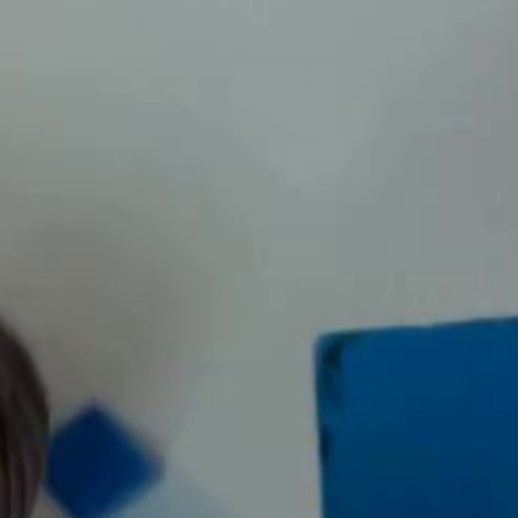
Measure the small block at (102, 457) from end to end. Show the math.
True size ≈ 3.3 cm
Edge pixels: (54, 497), (134, 433)
Size in the image = √((134 − 54)² + (497 − 433)²) = 102 px
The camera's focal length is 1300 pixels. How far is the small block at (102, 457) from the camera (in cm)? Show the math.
Distance from the camera = focal length × true size / size in the image = 1300 × 3.3 / 102 = 42.1 cm
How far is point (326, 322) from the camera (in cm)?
42.9
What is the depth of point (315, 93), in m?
0.448
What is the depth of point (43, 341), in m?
0.443
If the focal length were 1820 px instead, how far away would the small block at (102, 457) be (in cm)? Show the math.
Distance from the camera = focal length × true size / size in the image = 1820 × 3.3 / 102 = 58.9 cm
